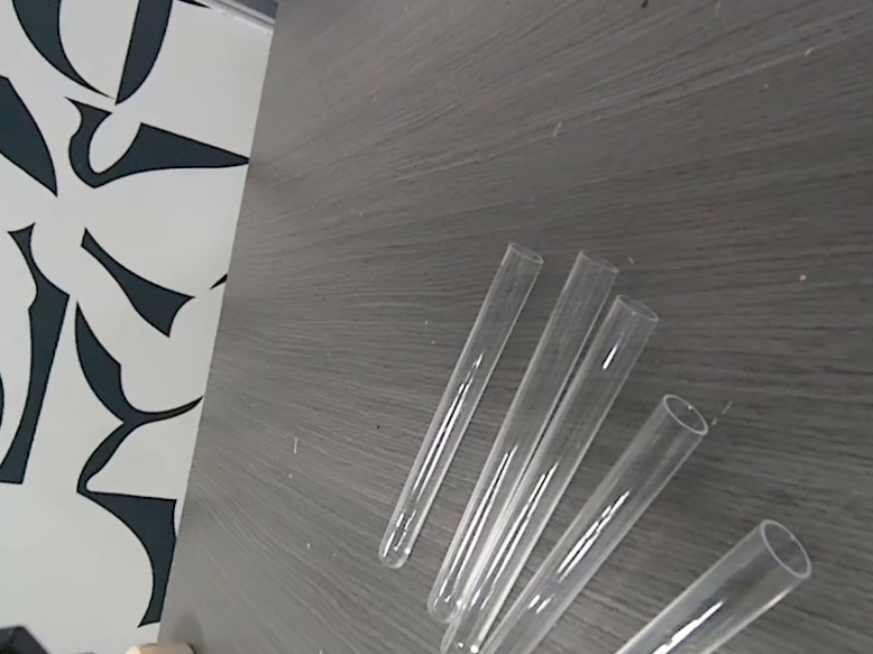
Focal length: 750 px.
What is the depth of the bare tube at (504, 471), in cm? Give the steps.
True span ≈ 15.0 cm
Endpoints: (438, 619), (600, 260)
Apparent span = √((600 - 438)² + (619 - 260)²) = 394 px
Distance = focal length · true span / apparent span = 750 · 15.0 / 394 = 28.6 cm
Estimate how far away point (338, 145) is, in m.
0.527
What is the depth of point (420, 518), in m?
0.333
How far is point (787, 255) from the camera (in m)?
0.210
